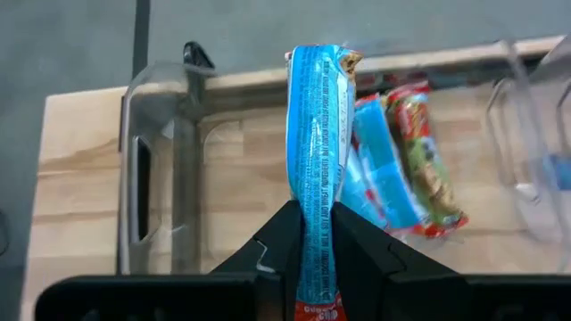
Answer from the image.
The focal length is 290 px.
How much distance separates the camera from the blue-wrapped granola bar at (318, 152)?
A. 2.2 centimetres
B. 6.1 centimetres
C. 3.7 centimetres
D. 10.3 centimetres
D.
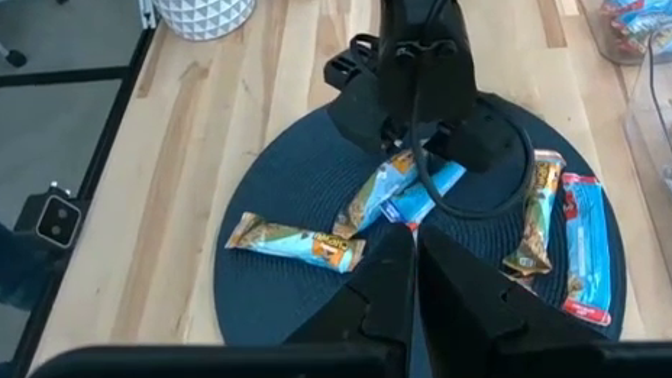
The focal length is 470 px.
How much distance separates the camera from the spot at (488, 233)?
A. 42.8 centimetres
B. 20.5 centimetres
A.
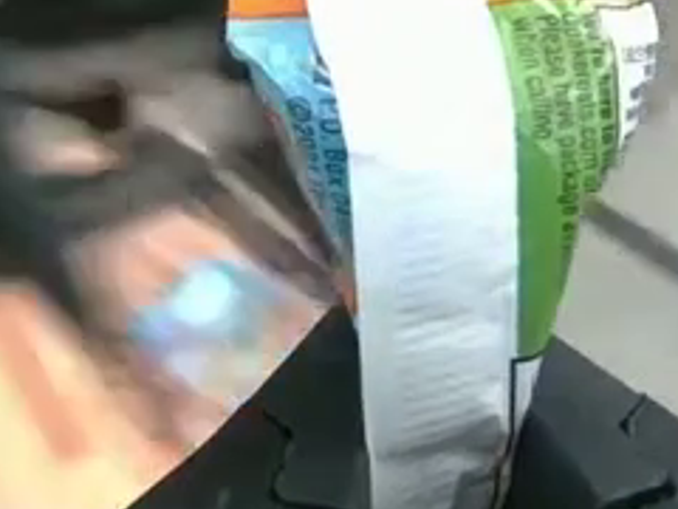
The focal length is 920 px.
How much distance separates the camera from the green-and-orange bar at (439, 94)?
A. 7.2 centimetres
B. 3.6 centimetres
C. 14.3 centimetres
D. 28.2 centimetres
A.
